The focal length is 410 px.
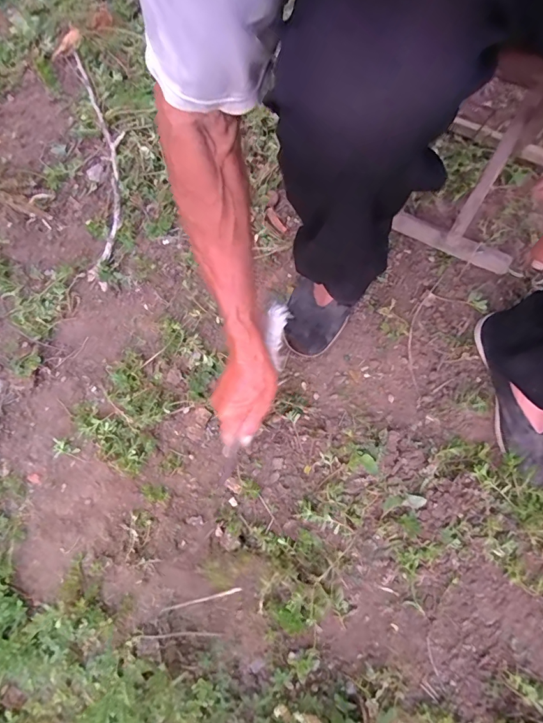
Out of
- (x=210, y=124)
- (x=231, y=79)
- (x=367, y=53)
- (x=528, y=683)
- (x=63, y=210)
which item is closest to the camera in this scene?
(x=367, y=53)

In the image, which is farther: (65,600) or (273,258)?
(273,258)

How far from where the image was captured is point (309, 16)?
0.217m

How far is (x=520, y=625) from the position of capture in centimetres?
54.7

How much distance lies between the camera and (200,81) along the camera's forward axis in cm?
29.8

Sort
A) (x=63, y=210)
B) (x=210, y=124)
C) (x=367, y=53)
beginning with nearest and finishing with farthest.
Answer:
(x=367, y=53) → (x=210, y=124) → (x=63, y=210)

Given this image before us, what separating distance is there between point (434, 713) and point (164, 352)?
0.618 meters

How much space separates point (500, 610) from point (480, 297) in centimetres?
45.7

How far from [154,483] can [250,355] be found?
0.909ft

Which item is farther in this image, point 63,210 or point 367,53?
point 63,210

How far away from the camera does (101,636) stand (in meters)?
0.524

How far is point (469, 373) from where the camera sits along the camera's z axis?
24.44 inches

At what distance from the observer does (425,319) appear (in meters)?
0.654

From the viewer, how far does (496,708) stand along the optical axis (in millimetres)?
515

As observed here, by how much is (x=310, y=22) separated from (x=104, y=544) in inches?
25.08

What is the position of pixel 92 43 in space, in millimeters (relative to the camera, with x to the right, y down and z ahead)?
(-340, -606, 784)

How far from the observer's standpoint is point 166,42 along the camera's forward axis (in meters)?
0.278

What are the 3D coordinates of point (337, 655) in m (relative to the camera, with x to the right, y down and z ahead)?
(0.090, 0.397, 0.539)

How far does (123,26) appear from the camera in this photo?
80.2 cm

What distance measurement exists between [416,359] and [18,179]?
798mm

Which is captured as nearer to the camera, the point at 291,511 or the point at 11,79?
the point at 291,511

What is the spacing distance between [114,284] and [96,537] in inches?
16.26

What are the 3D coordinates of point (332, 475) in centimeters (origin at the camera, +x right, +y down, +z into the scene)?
(8.8, 16.7, 58.7)
